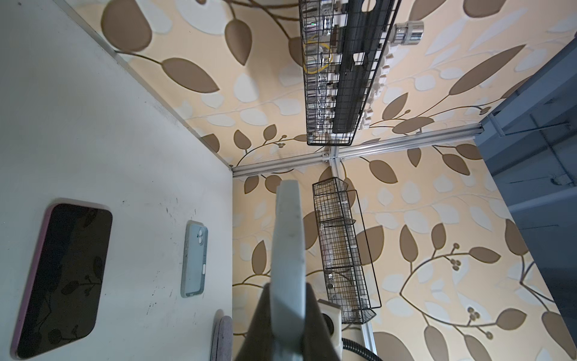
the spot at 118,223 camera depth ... 31.4 cm
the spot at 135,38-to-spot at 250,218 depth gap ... 44.0 cm
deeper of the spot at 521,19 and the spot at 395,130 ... The spot at 395,130
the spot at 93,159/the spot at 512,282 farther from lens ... The spot at 512,282
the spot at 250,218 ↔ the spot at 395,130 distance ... 62.1 cm
